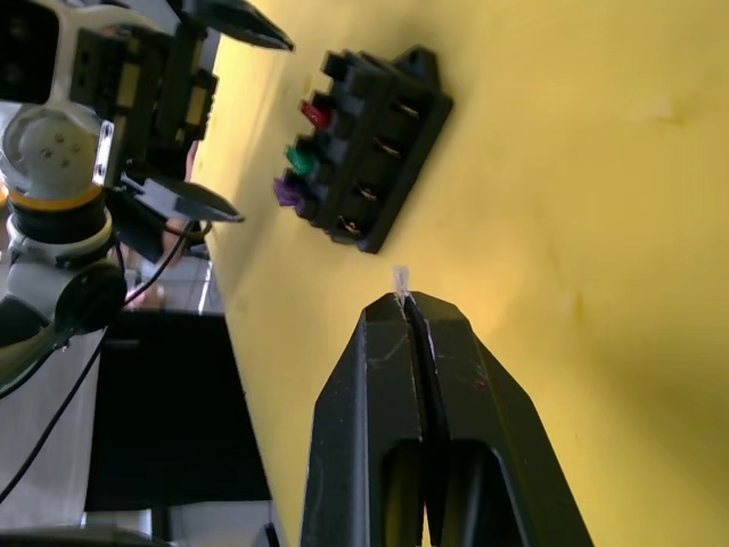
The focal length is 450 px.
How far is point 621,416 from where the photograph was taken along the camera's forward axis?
0.095m

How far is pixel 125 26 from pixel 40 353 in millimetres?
270

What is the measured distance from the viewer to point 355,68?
154mm

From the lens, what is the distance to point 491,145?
0.136 metres

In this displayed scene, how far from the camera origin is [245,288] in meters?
0.330

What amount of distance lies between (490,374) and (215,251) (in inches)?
15.37

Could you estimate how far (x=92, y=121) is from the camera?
21.9cm

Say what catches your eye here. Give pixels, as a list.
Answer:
- pale clear fuse [399,278]

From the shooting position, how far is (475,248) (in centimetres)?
13.7

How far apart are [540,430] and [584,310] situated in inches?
1.98

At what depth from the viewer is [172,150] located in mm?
232

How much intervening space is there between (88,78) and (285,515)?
0.761 feet

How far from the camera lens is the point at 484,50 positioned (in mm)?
143

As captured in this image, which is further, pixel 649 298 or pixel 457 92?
pixel 457 92

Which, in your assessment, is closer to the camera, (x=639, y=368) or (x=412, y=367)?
(x=412, y=367)

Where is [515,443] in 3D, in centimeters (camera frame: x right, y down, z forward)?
(2.1, 2.4, 6.1)

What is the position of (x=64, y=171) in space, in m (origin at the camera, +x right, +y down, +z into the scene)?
(-0.203, -0.067, 0.300)

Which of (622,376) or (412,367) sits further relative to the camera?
(622,376)
